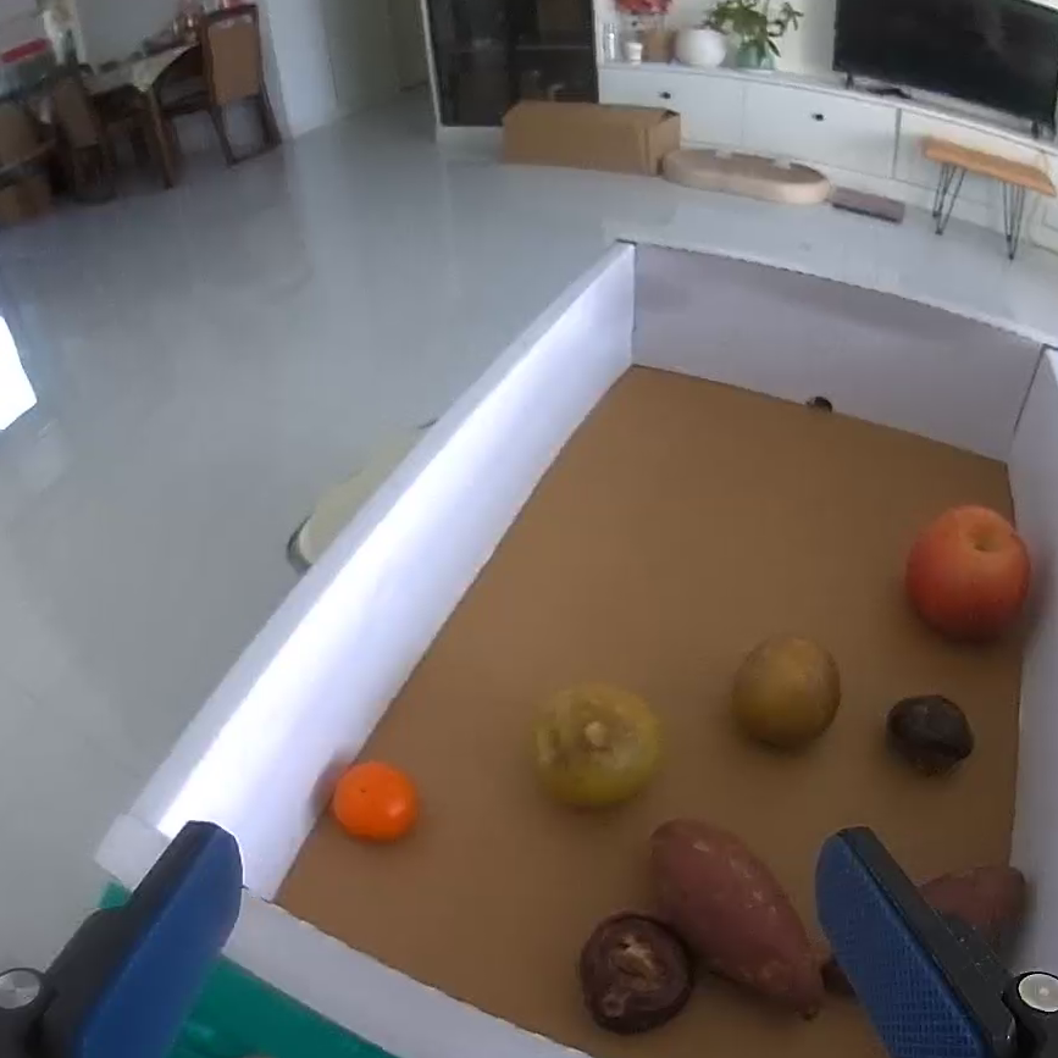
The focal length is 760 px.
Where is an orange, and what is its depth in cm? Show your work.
Position in the image: (372, 803)
Opposite edges: (374, 762), (374, 841)
Size in pixels = 841 - 762 = 79 px
True size ≈ 3.2 cm
Distance = focal length · true size / size in pixels = 760 · 3.2 / 79 = 30.8 cm
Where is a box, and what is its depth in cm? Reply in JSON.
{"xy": [596, 137], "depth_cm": 234.5}
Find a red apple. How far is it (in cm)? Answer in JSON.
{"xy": [969, 566], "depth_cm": 31.4}
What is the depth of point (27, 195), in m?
3.347
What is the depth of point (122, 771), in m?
0.987
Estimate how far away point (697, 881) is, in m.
0.243
